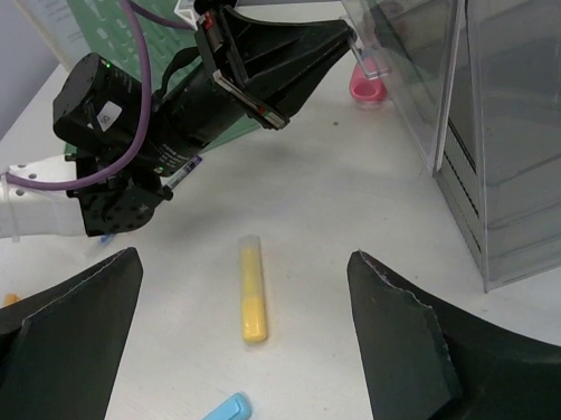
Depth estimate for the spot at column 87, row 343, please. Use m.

0.10 m

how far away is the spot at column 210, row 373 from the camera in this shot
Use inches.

17 in

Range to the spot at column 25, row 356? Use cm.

8 cm

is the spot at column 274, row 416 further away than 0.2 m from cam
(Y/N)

Y

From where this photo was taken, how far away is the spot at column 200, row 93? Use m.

0.35 m

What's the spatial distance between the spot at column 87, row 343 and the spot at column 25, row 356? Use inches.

1 in

